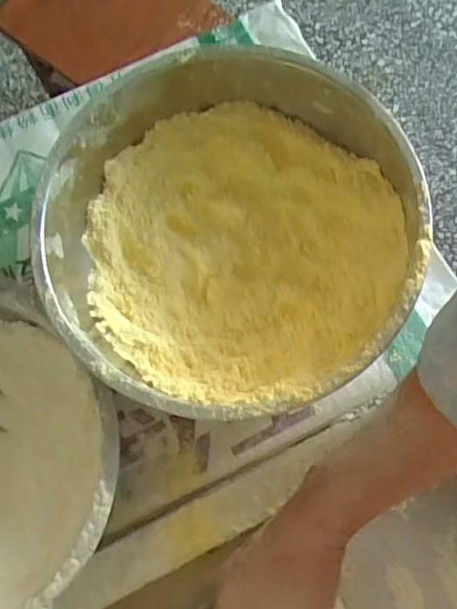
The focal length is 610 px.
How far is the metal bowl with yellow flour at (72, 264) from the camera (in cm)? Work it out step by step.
Opposite edges: (30, 231), (433, 231)
Real size: about 28.7 cm
Size in the image = 433 - 30 = 403 px
Depth = focal length * real size / size in the image = 610 * 28.7 / 403 = 43.4 cm
